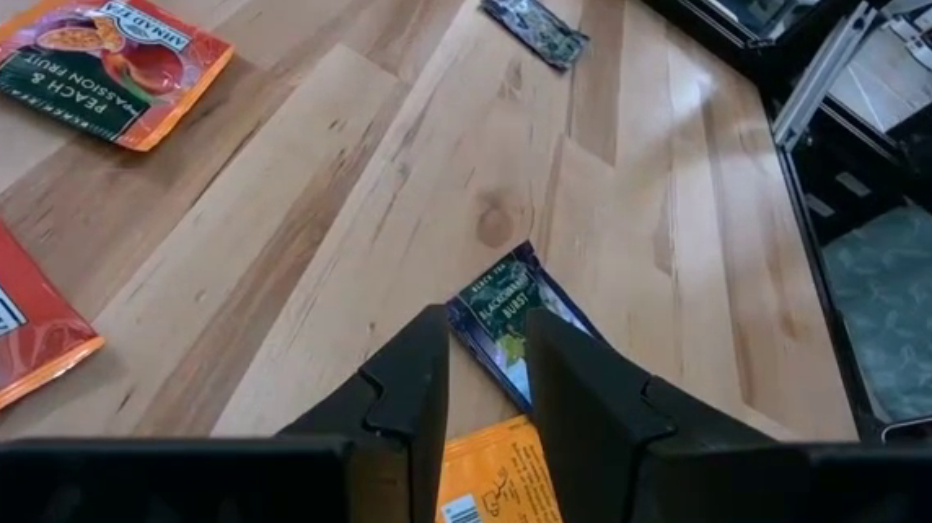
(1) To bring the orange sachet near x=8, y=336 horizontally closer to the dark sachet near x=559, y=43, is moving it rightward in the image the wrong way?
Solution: No
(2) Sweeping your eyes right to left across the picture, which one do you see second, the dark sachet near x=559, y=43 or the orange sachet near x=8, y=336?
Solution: The orange sachet
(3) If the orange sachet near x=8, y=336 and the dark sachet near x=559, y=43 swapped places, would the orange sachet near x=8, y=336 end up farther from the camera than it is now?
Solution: Yes
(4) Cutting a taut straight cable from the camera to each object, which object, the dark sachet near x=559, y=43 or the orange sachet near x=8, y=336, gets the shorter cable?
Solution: The orange sachet
